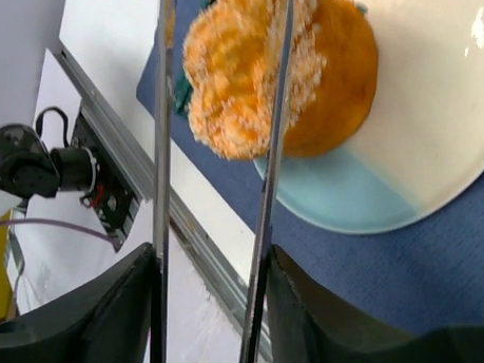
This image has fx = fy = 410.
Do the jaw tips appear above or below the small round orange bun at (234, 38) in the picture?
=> In the picture, the jaw tips are below the small round orange bun at (234, 38).
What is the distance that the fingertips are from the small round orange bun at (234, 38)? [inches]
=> It's 6.6 inches.
